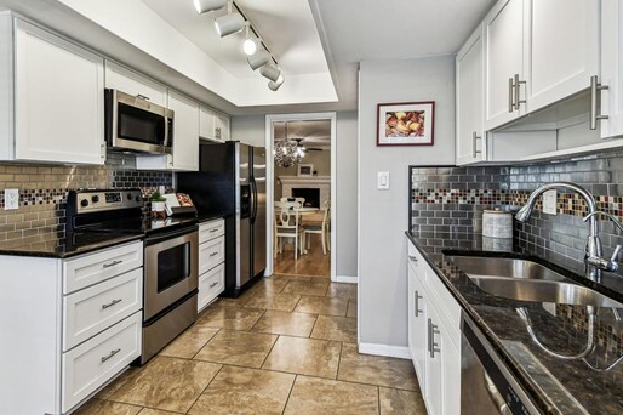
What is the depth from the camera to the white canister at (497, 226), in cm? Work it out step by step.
Opposite edges: (481, 224), (513, 224)
True size parallel to the image plane ≈ 18.9 cm
Apparent size = 513 - 481 = 32 px
Focal length ≈ 360 px
Depth = focal length · true size / apparent size = 360 · 18.9 / 32 = 212.6 cm
